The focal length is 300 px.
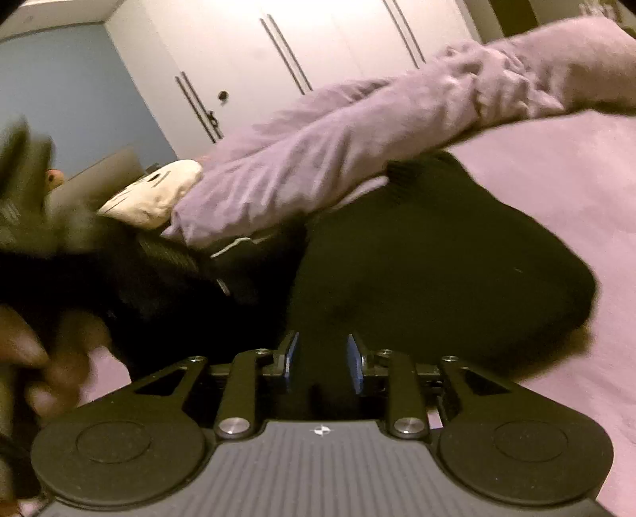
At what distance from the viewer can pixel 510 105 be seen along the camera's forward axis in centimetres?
40.4

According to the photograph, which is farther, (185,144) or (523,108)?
(185,144)

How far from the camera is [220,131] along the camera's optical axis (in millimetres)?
1999

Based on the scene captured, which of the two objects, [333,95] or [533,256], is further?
[333,95]

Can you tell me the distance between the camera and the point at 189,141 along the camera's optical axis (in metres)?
2.075

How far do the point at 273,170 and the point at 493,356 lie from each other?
479 millimetres

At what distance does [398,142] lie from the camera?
463 mm

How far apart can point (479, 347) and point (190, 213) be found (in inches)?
21.76

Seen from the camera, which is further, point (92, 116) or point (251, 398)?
point (92, 116)

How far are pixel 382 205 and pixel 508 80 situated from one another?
392 mm

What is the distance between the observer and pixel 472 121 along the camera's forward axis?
0.448 metres

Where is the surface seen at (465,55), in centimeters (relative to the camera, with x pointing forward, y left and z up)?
(43.1, -28.6, 42.9)

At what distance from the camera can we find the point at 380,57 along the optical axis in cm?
155.8

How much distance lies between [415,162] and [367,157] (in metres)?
0.182

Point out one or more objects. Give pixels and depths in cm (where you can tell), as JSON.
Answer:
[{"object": "blue-grey wall", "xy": [68, 80]}, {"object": "rumpled lilac duvet", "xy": [338, 131], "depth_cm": 48.1}, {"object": "lilac sheet", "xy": [557, 191], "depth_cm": 23.9}]

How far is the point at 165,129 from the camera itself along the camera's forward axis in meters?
2.023

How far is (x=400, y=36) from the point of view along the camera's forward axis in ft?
4.722

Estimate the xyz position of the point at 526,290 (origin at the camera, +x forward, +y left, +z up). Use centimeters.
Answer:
(15.6, -12.9, -1.3)
